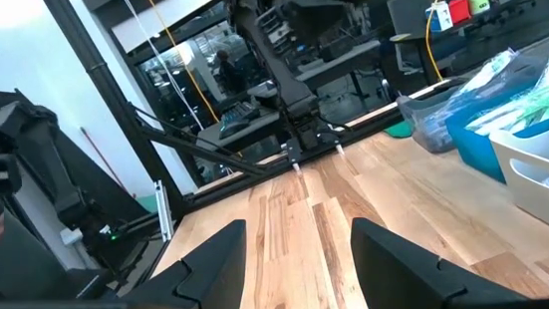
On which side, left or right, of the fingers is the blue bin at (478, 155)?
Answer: right
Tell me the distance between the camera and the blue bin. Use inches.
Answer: approx. 16.1 inches
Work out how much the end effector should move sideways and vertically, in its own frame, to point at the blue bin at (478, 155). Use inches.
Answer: right 9.8 inches; down 2.6 inches
